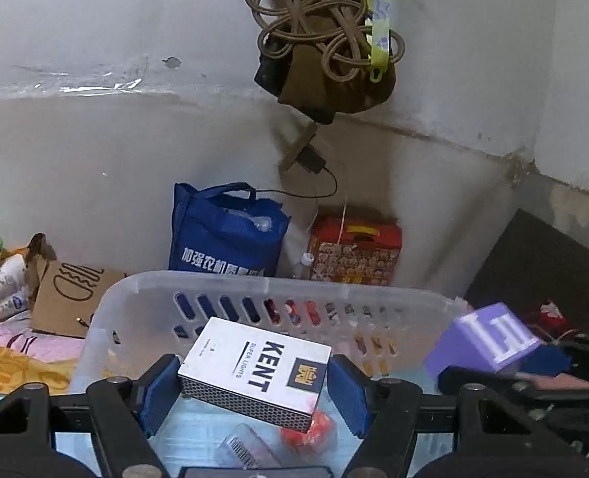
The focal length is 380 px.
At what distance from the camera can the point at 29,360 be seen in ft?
1.865

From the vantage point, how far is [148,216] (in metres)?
0.869

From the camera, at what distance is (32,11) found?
1.931 ft

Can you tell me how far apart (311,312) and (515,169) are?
119.6 cm

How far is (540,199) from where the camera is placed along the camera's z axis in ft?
3.690

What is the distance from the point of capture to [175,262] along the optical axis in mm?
827

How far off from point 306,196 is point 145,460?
3.034 ft

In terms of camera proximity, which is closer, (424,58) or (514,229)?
(424,58)

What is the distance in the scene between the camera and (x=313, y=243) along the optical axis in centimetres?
101.1

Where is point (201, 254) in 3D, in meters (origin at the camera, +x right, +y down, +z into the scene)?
(-0.201, 0.032, 0.807)

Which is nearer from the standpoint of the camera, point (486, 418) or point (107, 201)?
point (486, 418)

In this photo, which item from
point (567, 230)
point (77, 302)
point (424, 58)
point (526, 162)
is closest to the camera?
point (77, 302)

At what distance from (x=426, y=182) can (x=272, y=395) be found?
3.440ft

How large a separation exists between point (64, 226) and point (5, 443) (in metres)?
0.907

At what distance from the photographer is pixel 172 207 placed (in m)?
0.882

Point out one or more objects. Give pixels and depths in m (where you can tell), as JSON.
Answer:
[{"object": "blue bag", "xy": [224, 235], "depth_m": 0.794}, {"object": "clear plastic basket", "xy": [254, 286]}, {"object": "red box", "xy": [351, 251], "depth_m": 1.025}, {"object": "white KENT box", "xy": [259, 373], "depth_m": 0.135}, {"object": "purple box", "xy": [484, 337], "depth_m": 0.172}]

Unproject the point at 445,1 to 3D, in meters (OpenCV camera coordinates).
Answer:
(0.441, -0.678, 0.865)

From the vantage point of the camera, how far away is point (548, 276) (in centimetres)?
98.8
